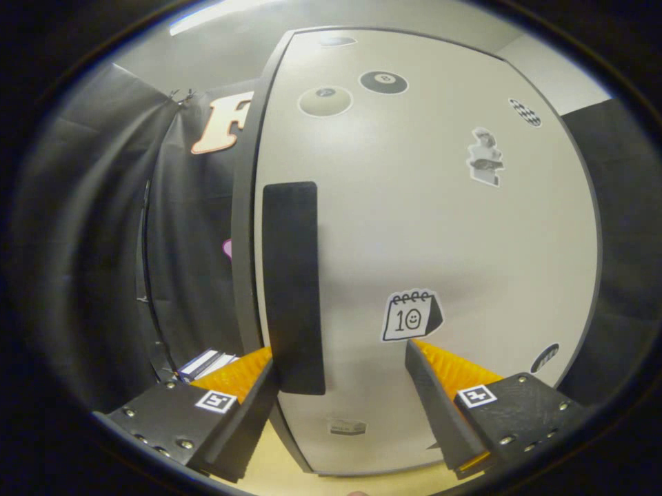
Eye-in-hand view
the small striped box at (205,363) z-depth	38.3 centimeters
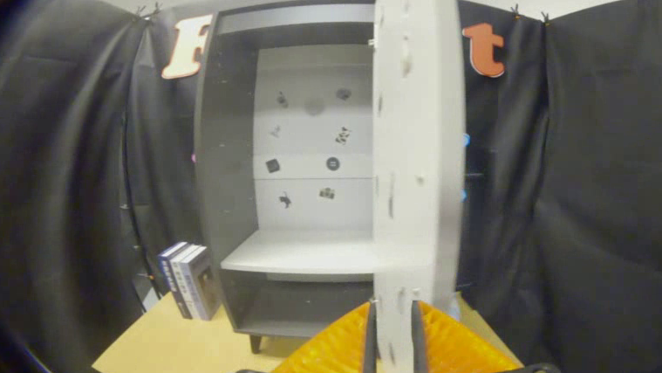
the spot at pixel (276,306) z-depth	68.9 centimeters
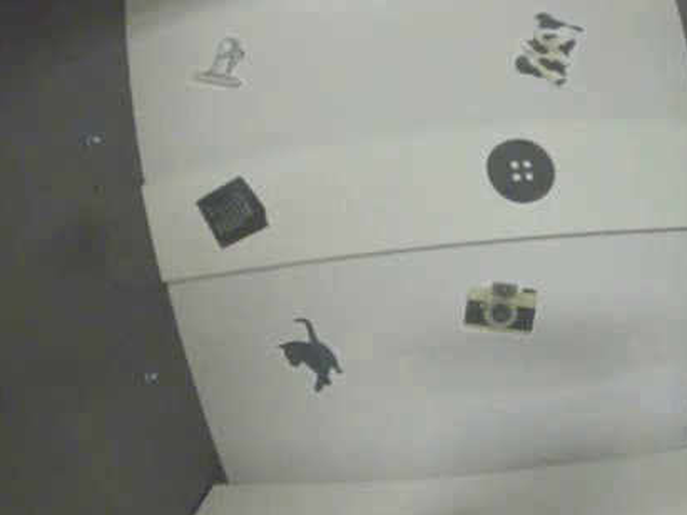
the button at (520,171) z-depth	30.4 centimeters
